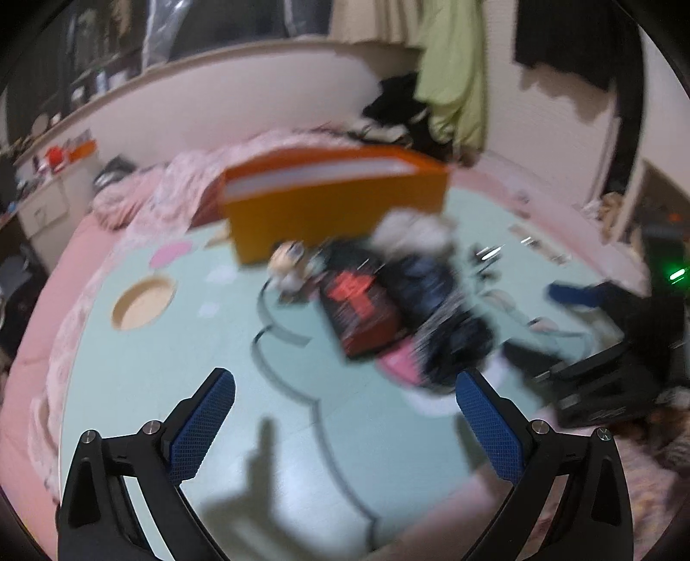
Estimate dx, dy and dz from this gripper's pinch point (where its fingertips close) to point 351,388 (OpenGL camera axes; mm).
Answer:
(4, -19, -15)

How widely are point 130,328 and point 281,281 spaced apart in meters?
0.149

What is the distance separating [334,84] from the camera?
3.479 feet

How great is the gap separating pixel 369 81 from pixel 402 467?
156.2cm

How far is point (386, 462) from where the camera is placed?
0.367 ft

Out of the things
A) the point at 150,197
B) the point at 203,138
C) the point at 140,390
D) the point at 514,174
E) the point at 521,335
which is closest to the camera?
the point at 140,390

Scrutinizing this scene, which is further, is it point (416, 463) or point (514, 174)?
point (514, 174)

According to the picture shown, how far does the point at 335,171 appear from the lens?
12.78 inches

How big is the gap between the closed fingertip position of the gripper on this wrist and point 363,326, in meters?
0.025

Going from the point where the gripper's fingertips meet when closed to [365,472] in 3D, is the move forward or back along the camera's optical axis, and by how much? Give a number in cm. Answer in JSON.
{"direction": "back", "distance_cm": 2.2}

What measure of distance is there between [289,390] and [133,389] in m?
0.116

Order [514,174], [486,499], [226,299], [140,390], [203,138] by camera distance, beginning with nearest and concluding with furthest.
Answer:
[486,499] < [140,390] < [226,299] < [514,174] < [203,138]

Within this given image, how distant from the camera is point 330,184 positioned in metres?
0.209

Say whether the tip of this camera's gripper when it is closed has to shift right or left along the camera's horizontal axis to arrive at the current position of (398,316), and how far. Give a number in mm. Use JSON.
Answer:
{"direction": "right", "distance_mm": 31}

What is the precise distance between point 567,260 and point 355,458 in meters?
0.331

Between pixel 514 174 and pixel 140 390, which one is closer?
pixel 140 390

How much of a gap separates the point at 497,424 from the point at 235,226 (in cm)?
21.4

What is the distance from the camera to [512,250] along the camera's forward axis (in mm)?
257

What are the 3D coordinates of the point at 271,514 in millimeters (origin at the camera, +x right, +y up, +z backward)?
(-35, -104, -90)

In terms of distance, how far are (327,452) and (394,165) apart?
35.6cm

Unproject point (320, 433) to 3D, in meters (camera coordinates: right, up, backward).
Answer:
(-0.013, -0.073, -0.124)

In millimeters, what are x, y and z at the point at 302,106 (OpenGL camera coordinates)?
(-221, 954, -1103)

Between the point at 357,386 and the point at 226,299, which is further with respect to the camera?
the point at 226,299

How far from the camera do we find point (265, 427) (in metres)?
0.125

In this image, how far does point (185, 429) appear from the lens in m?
0.065

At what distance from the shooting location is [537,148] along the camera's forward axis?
672 mm

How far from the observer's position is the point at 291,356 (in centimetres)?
16.1
